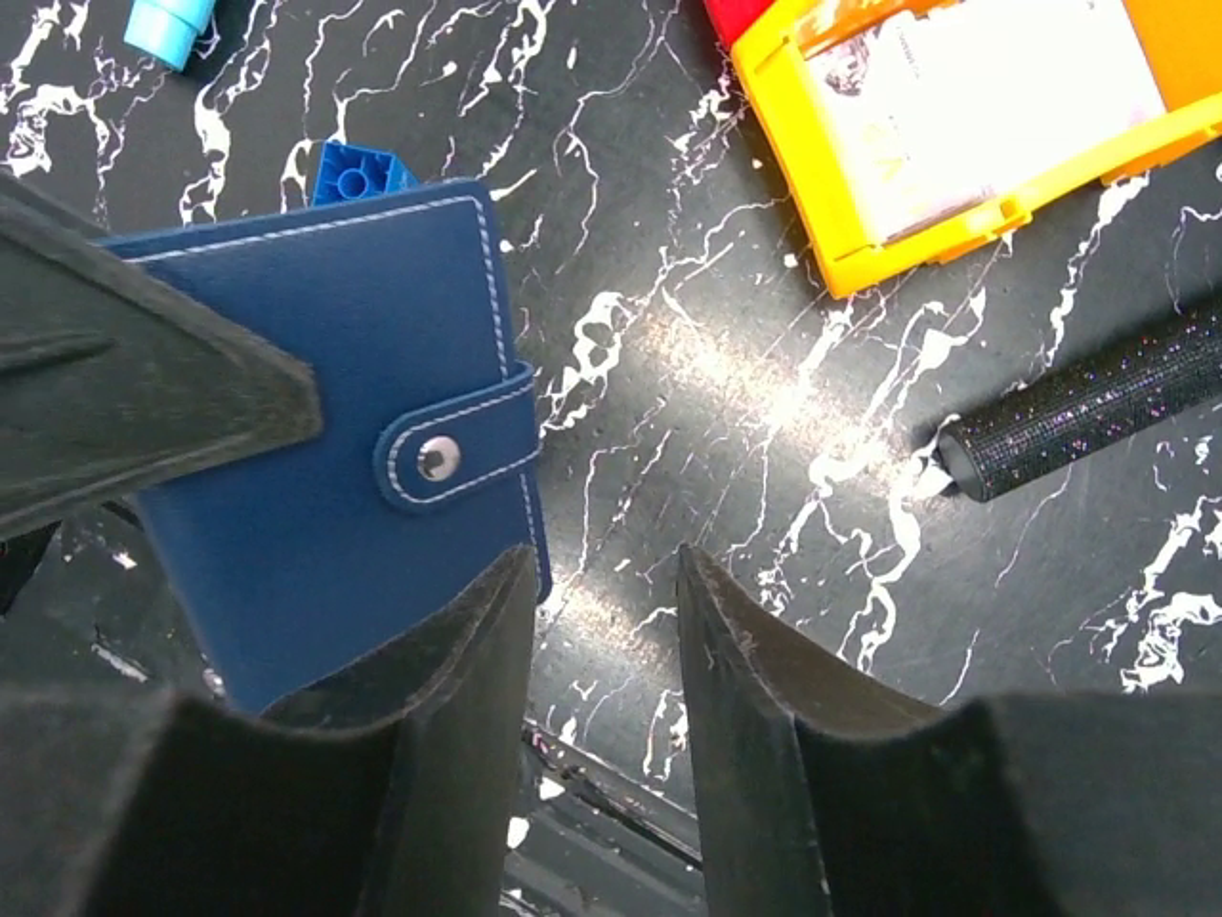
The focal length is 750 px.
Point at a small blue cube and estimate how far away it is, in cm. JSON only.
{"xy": [354, 172], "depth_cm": 32.4}
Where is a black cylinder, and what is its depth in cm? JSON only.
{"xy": [1159, 371], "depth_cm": 31.4}
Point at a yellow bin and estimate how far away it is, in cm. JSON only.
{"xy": [778, 67], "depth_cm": 31.1}
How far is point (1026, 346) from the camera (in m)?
0.353
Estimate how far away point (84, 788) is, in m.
0.031
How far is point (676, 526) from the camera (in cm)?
36.2
